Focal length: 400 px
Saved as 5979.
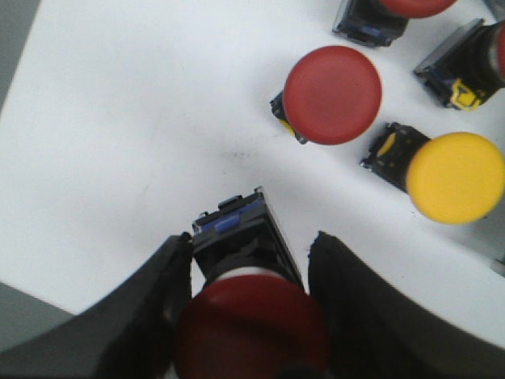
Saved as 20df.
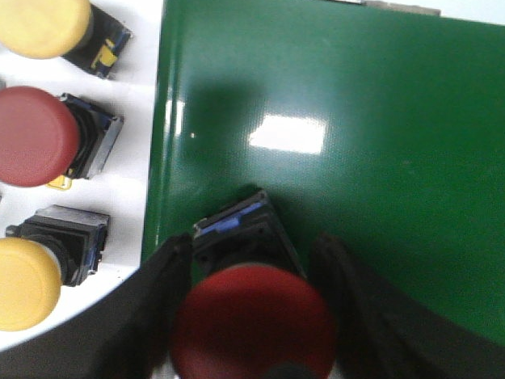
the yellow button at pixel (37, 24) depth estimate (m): 0.14
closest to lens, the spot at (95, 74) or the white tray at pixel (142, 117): spot at (95, 74)
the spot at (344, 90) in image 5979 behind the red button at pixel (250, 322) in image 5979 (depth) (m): 0.06
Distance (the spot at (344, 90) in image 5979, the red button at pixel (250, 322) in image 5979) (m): 0.10
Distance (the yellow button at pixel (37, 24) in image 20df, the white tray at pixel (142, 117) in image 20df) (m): 0.08
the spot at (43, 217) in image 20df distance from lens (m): 0.20
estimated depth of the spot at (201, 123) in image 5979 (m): 0.23
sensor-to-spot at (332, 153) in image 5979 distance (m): 0.23
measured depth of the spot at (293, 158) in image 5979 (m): 0.24
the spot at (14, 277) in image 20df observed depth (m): 0.16
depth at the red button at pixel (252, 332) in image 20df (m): 0.09
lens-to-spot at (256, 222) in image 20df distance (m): 0.14
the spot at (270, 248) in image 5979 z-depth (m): 0.13
